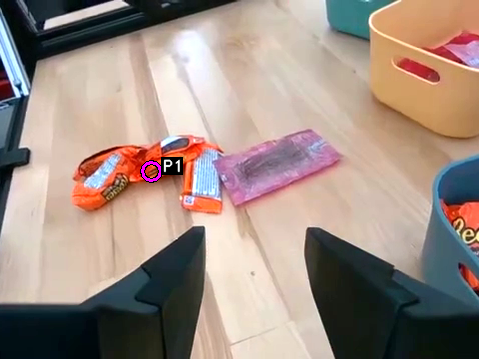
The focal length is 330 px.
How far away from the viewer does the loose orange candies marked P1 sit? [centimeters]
31.4 centimetres
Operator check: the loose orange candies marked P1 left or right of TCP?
left
